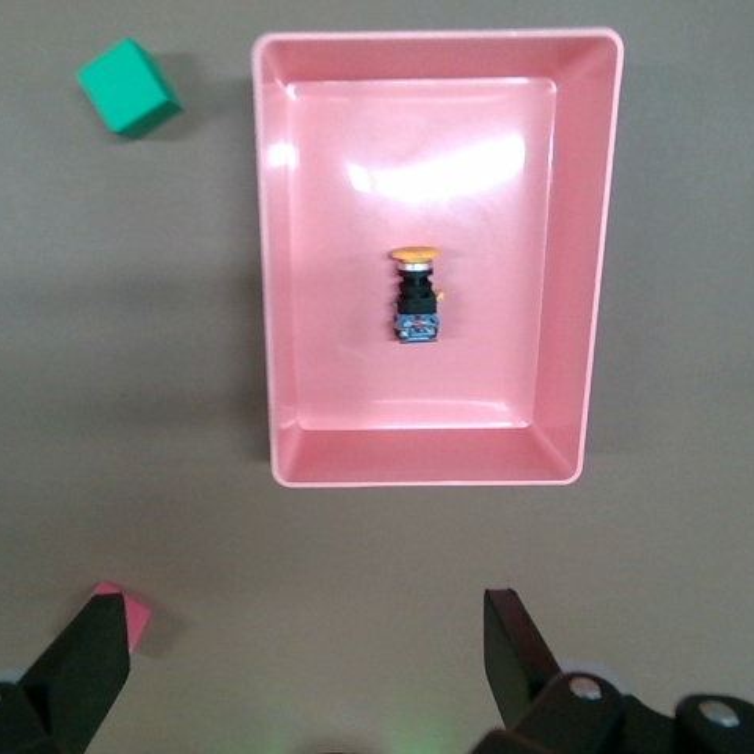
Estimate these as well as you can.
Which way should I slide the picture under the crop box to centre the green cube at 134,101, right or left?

right

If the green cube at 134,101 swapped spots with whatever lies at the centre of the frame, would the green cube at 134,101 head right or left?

right

